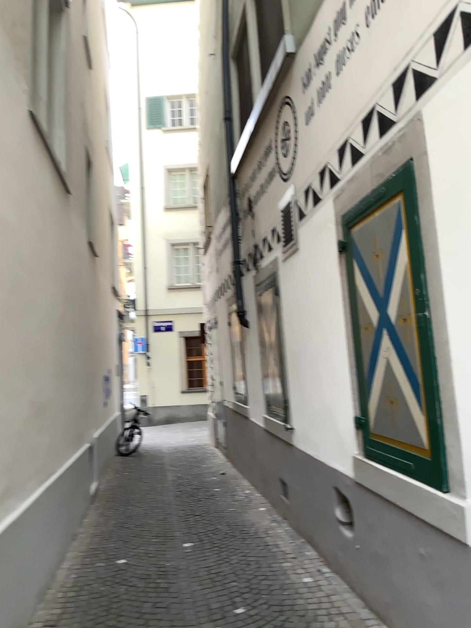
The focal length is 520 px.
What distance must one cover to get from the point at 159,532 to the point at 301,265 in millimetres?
2840

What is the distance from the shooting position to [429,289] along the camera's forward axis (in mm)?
2299

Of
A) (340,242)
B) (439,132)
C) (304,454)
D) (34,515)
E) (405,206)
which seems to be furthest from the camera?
(304,454)

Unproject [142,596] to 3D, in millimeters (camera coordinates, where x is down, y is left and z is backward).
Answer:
(1987, 659, -3664)

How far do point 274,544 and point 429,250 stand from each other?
3185mm

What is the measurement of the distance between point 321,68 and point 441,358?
2.28 metres

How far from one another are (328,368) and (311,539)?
156 cm

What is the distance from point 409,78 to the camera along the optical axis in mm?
2352

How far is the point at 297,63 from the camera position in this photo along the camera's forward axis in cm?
408

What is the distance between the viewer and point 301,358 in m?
4.40

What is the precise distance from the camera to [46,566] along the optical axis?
12.6ft

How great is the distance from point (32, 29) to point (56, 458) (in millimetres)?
3504

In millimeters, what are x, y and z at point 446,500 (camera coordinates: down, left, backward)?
(801, -893, -2227)

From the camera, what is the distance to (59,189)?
4.97 meters

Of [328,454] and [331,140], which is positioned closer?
[331,140]

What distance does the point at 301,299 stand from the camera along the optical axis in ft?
14.1

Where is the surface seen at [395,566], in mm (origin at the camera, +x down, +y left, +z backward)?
(1352, -842, -2783)

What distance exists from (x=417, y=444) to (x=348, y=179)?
159 centimetres

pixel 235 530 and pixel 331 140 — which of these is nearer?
pixel 331 140

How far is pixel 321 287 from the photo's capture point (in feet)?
12.7

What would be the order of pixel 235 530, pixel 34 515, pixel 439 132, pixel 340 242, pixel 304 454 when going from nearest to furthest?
pixel 439 132, pixel 340 242, pixel 34 515, pixel 304 454, pixel 235 530

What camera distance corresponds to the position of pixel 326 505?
3.92 meters

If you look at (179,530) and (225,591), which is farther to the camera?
(179,530)
